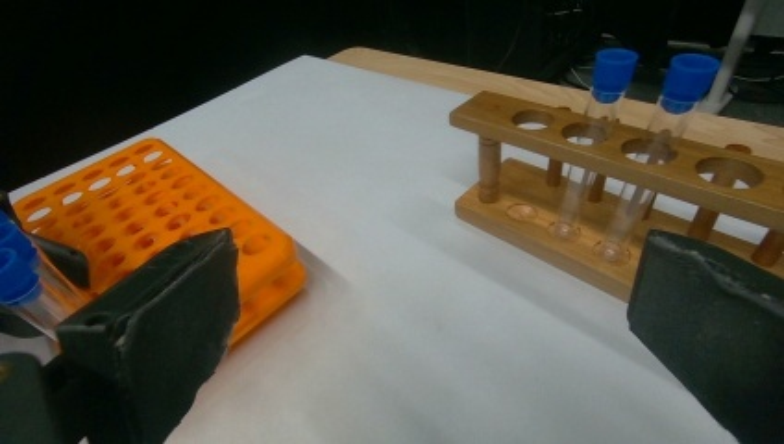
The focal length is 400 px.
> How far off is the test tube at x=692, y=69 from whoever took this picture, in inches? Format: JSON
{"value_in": 6.1}
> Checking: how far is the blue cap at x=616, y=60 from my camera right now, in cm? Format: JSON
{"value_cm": 17.6}
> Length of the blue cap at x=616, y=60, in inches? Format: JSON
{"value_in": 0.9}
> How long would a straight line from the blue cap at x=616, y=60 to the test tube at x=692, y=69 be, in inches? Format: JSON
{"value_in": 1.2}
